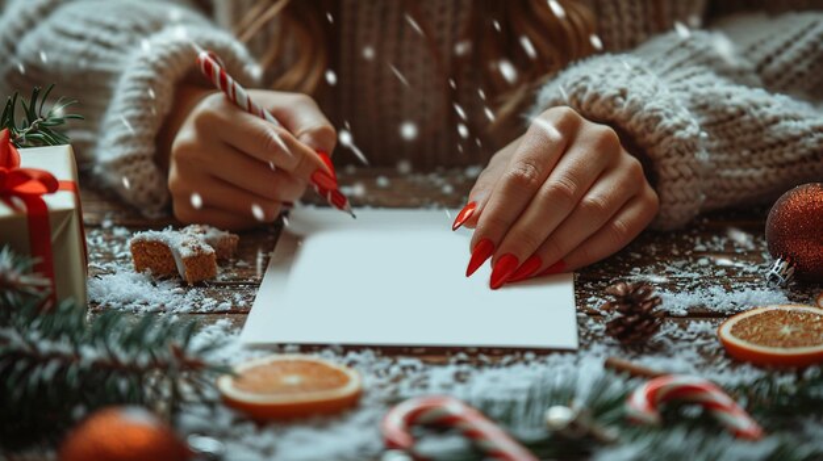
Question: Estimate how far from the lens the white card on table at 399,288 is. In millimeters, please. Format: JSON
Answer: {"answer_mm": 759}

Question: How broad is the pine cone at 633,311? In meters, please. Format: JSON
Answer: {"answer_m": 0.029}

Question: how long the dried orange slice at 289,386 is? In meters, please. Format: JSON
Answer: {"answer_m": 0.065}

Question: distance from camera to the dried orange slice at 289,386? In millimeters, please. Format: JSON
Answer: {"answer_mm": 622}

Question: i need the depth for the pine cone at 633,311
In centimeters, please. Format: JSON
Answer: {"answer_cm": 68.9}

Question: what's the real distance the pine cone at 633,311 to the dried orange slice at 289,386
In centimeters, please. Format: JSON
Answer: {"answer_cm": 18.1}

